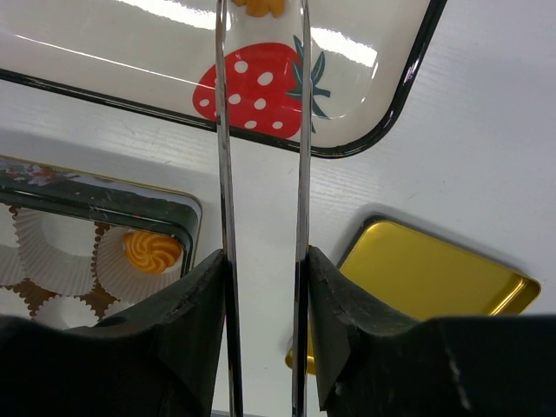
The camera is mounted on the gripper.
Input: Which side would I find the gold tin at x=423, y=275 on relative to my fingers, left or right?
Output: Right.
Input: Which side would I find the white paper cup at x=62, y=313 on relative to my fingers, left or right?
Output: Left.
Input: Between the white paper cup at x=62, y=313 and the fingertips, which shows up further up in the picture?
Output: The fingertips.
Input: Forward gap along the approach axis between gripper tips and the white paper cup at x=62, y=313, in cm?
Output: 2.8 cm.
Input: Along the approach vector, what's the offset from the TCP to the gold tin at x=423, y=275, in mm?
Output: 65 mm.
